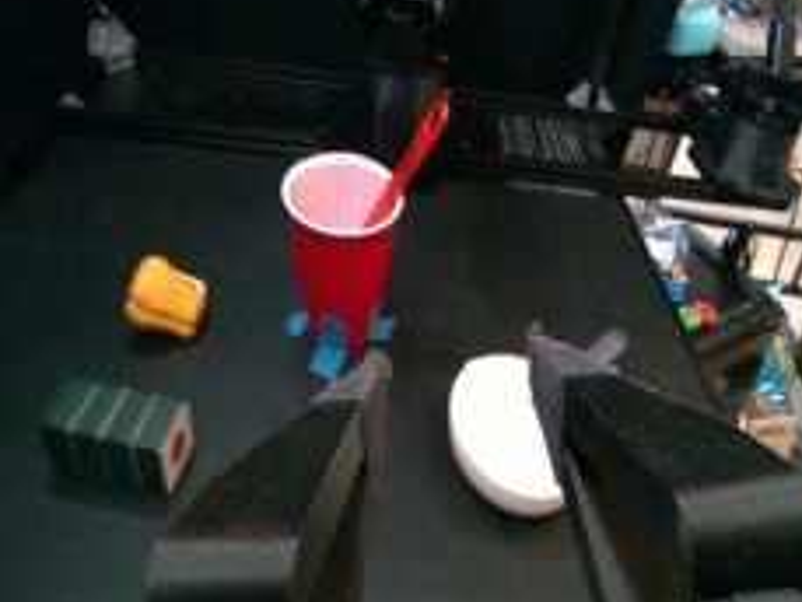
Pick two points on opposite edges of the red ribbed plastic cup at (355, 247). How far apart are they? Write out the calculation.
True size ≈ 7.3 cm
Opposite edges: (297, 259), (393, 240)
Apparent size = √((393 − 297)² + (259 − 240)²) = 98 px
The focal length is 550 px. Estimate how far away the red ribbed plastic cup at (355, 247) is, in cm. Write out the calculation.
Distance from the camera = focal length × true size ÷ apparent size = 550 × 7.3 ÷ 98 = 41.0 cm
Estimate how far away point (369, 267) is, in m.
0.417
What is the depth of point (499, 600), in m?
0.343
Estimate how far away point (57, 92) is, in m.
0.627
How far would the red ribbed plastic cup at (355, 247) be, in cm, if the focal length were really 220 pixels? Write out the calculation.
Distance from the camera = focal length × true size ÷ apparent size = 220 × 7.3 ÷ 98 = 16.4 cm
